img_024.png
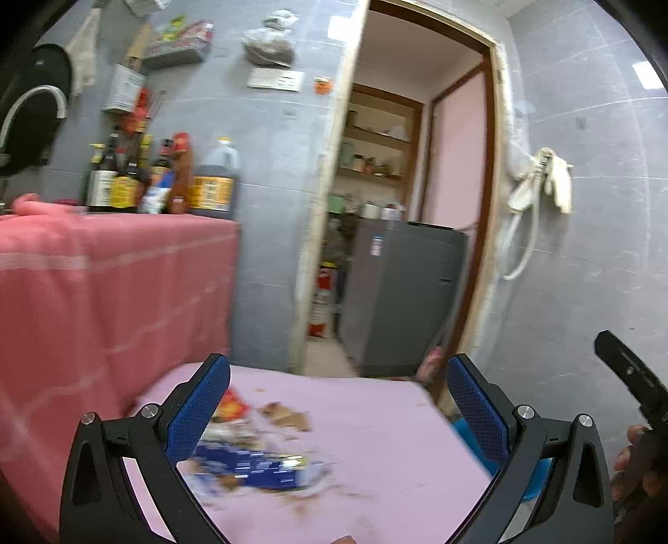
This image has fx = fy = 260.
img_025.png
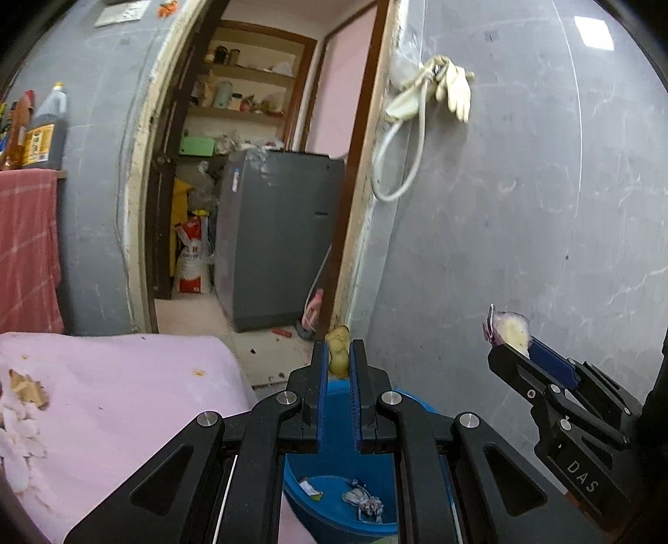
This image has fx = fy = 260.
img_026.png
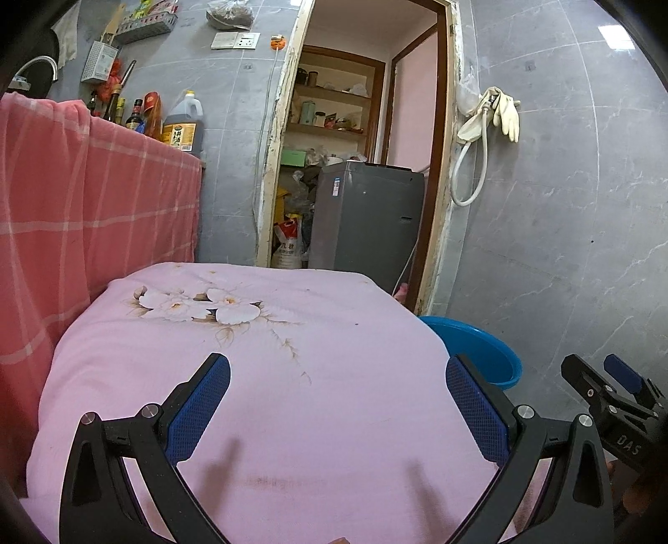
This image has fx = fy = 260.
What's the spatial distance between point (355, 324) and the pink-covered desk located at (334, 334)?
Approx. 1.5 inches.
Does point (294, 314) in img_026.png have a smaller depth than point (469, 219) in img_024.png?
Yep.
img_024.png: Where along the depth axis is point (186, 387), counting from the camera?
Approx. 3.0 inches.
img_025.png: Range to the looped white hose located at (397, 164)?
Approx. 31.6 inches.
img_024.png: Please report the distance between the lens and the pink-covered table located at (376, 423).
Approx. 13.0 inches.
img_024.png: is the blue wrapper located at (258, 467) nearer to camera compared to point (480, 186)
Yep.
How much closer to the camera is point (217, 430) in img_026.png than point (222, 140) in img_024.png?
19.0 inches.
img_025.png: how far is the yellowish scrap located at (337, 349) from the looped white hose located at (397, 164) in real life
Approx. 33.2 inches.
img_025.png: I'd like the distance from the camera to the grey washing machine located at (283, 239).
Approx. 43.8 inches.
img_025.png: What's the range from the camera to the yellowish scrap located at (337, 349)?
Approx. 4.6 inches.
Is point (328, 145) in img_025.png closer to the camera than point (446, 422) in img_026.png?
Nope.
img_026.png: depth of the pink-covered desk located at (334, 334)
Approx. 10.2 inches.
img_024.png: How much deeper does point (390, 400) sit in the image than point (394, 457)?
Approx. 5.1 inches.
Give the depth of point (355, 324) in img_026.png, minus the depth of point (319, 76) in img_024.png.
-14.1 inches.
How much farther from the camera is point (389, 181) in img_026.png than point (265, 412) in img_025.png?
46.9 inches.
